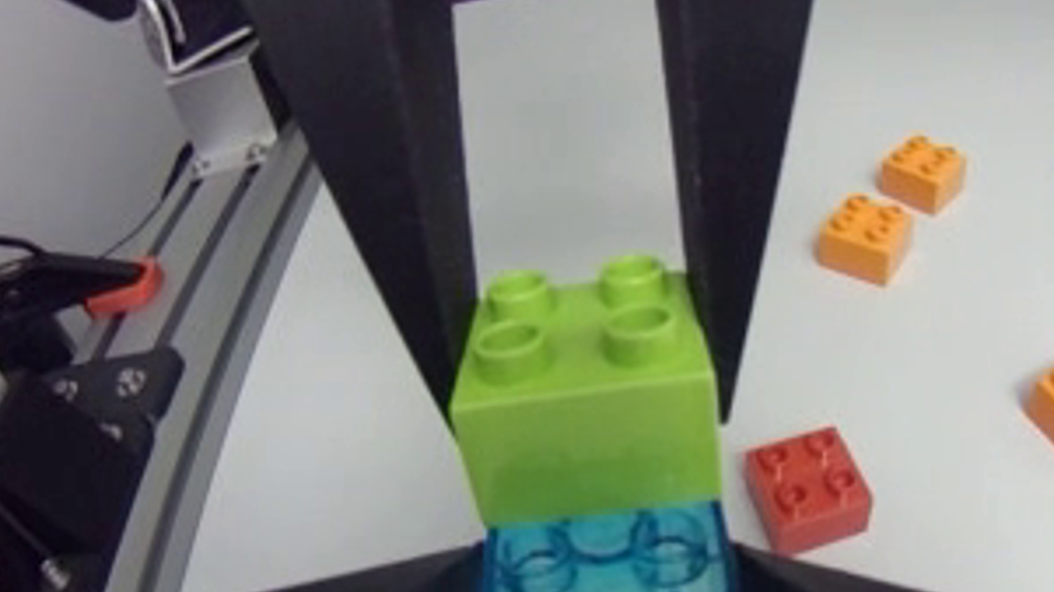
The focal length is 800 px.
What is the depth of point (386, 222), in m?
0.095
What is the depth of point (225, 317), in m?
0.325
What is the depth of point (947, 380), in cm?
28.4
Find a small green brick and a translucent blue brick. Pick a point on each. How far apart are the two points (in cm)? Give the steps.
Small green brick: pixel (586, 418), depth ≈ 9.4 cm
Translucent blue brick: pixel (607, 586), depth ≈ 9.4 cm
Gap across the image ≈ 2.1 cm
Depth gap = 9.4 - 9.4 = 0.0 cm
Total distance = sqrt(gap across the image^2 + depth gap^2) = sqrt(2.1^2 + 0.0^2) = 2.1 cm
